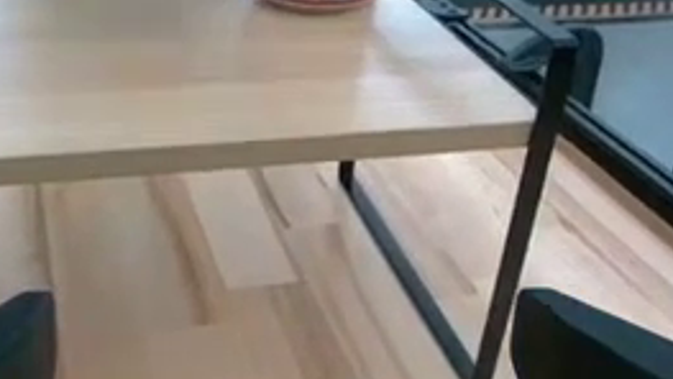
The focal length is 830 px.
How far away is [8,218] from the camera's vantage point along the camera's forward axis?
0.485 m

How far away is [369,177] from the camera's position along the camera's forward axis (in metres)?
0.575

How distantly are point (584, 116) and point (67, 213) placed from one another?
39.1cm

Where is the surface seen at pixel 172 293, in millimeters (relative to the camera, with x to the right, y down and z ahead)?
(-90, 57, 447)

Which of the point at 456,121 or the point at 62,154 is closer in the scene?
the point at 62,154

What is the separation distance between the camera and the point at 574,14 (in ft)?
11.075

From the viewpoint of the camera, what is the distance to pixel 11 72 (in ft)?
1.092

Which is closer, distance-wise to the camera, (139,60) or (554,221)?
(139,60)

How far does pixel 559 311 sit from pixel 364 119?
0.232m

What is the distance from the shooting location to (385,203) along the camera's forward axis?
1.798 ft

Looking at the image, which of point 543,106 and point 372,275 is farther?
point 372,275

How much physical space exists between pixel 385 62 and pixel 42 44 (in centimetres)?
15.4

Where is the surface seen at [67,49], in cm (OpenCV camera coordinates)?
(-12.1, -6.3, 35.8)

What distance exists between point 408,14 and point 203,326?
192 mm

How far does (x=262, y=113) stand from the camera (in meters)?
0.324

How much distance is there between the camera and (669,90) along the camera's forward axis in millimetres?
2874

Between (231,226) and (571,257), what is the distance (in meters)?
0.205

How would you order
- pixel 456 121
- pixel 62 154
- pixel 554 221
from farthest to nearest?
pixel 554 221, pixel 456 121, pixel 62 154

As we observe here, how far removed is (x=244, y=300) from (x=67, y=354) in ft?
0.329

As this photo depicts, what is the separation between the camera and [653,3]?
11.712 feet

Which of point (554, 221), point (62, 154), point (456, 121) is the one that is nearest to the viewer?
point (62, 154)

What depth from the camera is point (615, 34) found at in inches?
128.65

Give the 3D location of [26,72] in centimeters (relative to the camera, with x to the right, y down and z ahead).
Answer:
(-13.1, -4.9, 33.4)
